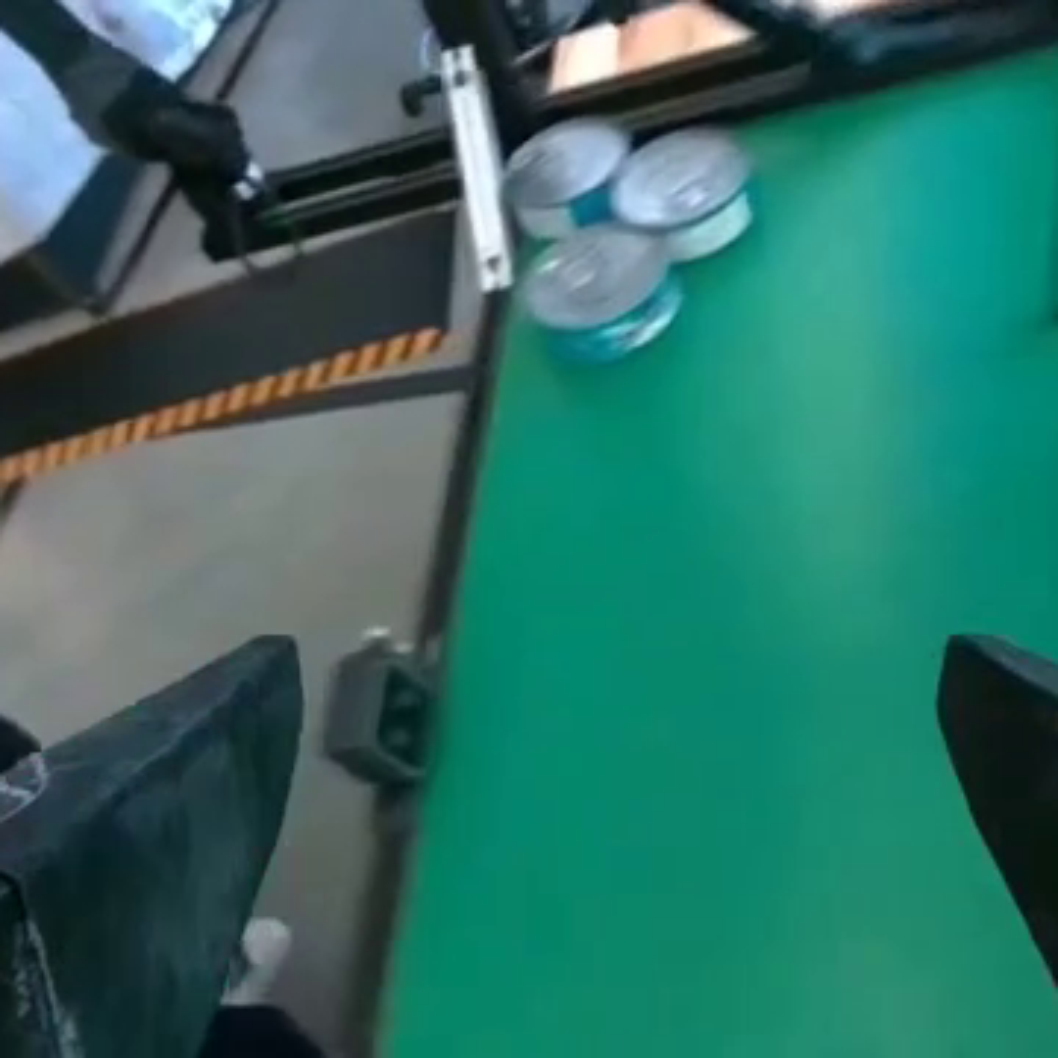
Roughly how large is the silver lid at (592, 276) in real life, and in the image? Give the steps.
True size ≈ 8.3 cm
Edges: (531, 308), (660, 243)
Size in the image = √((660 − 531)² + (308 − 243)²) = 144 px
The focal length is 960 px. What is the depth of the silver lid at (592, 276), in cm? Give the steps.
Distance from the camera = focal length × true size / size in the image = 960 × 8.3 / 144 = 55.3 cm
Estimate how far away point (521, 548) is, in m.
0.505
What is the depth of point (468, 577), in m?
0.506
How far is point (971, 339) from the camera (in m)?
0.480
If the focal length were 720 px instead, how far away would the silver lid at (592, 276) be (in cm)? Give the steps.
Distance from the camera = focal length × true size / size in the image = 720 × 8.3 / 144 = 41.5 cm
